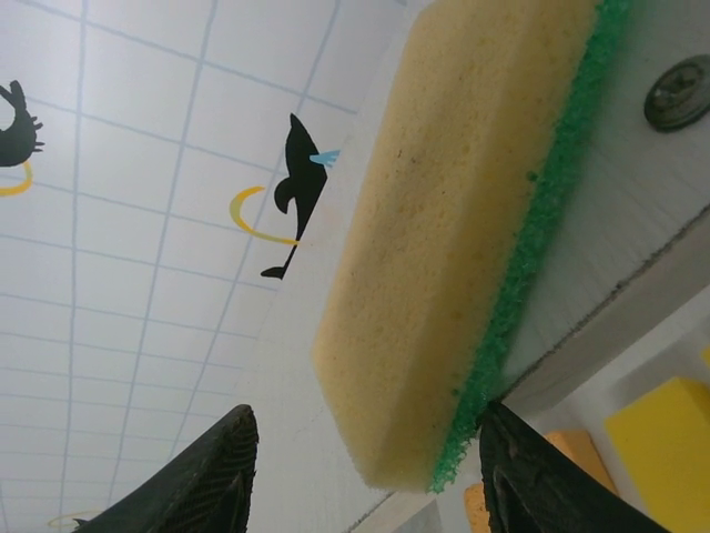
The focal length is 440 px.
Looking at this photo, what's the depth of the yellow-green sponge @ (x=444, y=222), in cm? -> The camera is 9 centimetres from the yellow-green sponge @ (x=444, y=222).
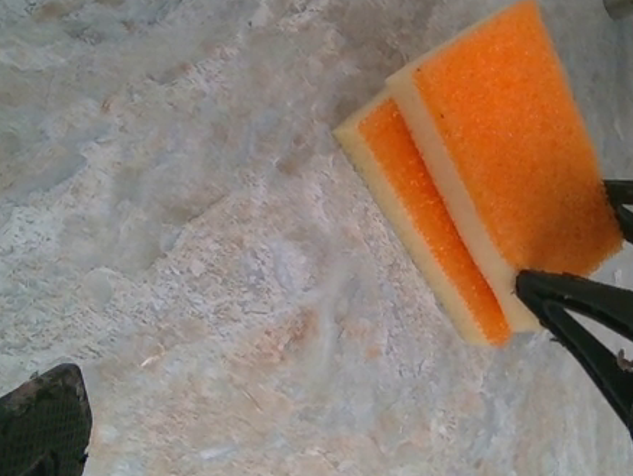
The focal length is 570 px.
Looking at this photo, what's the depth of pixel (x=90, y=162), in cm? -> The camera is 17 centimetres from pixel (x=90, y=162).
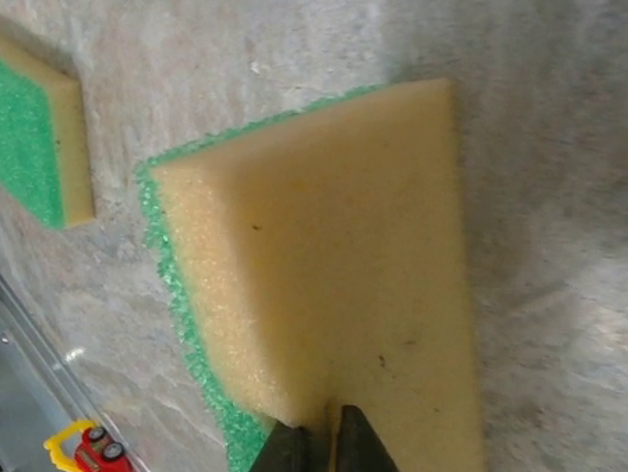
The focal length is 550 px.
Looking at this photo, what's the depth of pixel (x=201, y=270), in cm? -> The camera is 8 centimetres from pixel (x=201, y=270).
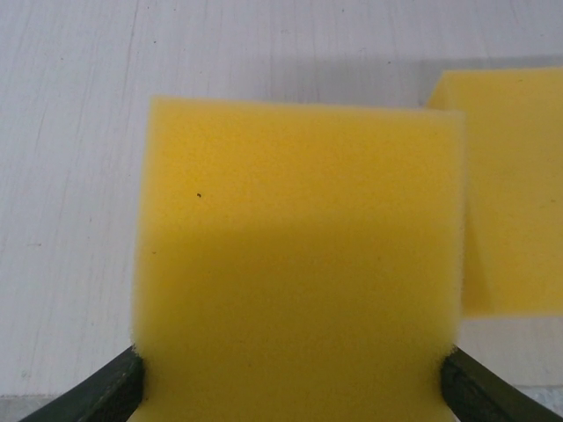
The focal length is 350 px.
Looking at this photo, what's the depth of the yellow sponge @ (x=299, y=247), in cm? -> The camera is 7 centimetres from the yellow sponge @ (x=299, y=247).
